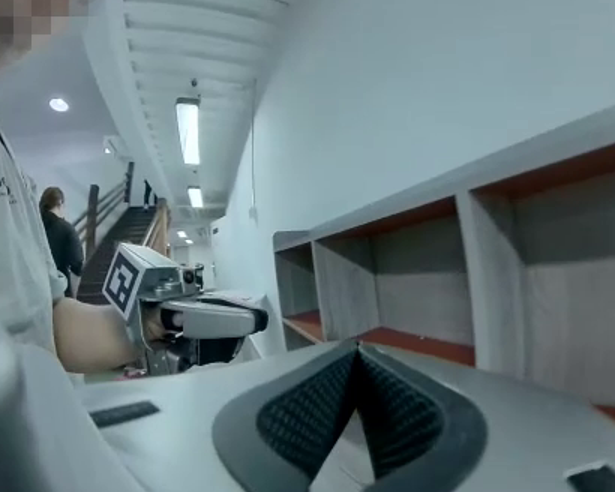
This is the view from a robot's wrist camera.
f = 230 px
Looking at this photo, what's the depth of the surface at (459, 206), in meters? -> 0.155 meters.
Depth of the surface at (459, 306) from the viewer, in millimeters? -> 286 millimeters.
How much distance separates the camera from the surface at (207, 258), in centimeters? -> 568.1 centimeters.
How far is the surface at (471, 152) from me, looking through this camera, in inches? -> 9.9 inches.
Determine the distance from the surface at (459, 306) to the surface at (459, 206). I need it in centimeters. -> 20.9 centimeters.
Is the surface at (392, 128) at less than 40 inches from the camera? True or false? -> True.
